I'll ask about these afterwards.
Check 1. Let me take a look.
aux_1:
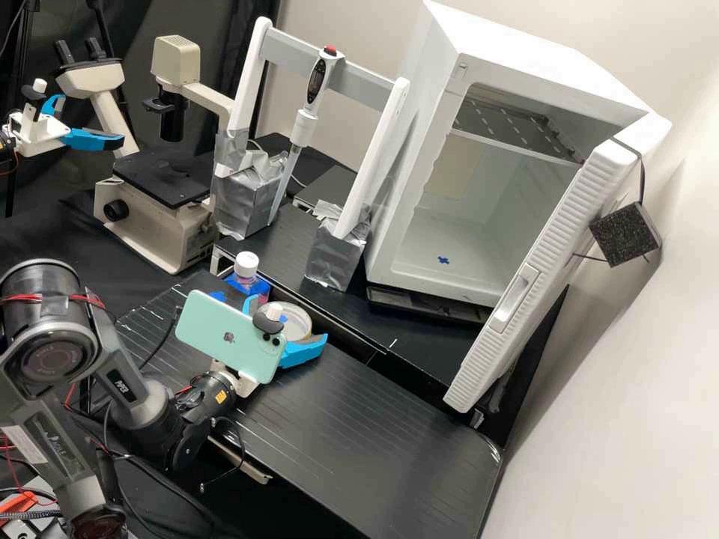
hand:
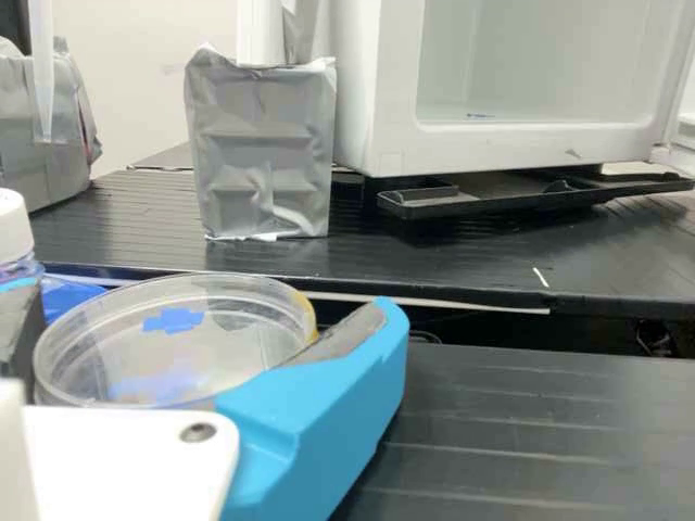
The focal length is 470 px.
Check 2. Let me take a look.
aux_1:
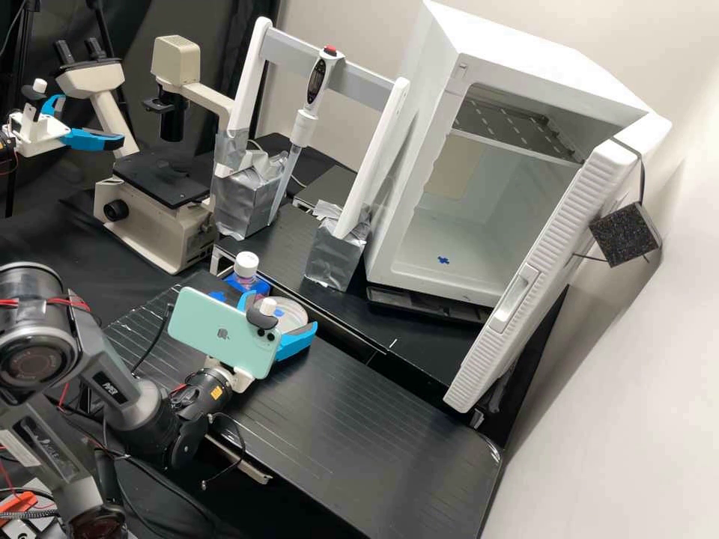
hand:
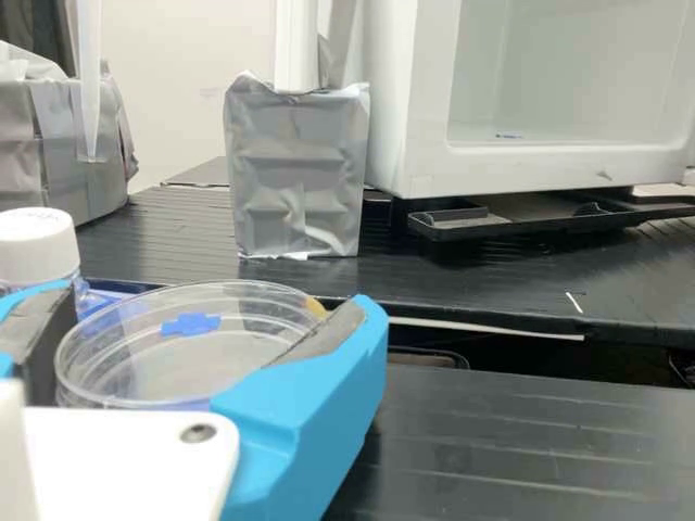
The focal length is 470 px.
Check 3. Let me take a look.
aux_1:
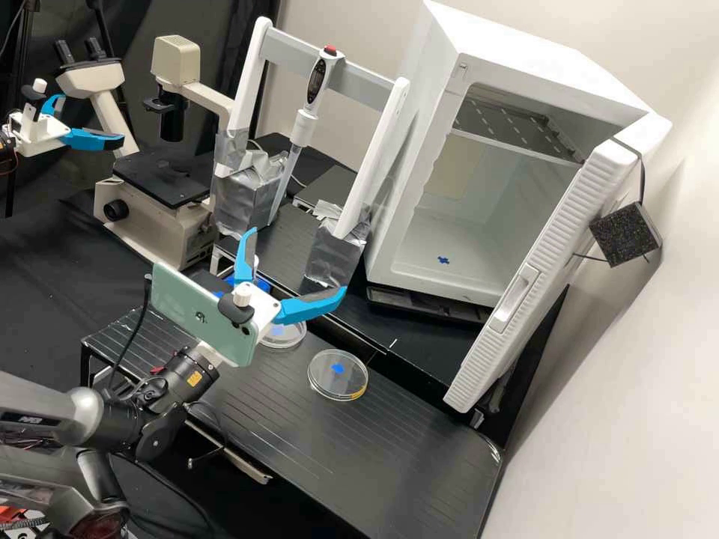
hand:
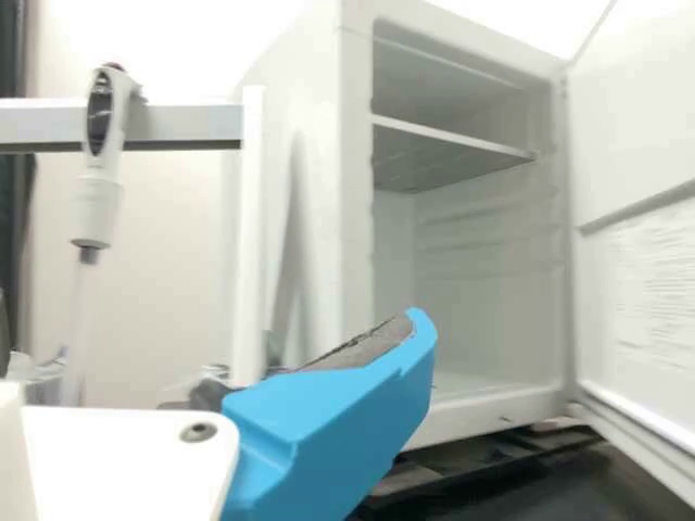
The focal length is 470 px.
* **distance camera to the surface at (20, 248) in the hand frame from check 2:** 22.2 centimetres
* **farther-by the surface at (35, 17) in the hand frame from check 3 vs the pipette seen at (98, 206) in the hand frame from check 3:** 62.3 centimetres
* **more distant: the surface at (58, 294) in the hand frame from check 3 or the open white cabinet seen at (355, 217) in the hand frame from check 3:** The surface at (58, 294) in the hand frame from check 3
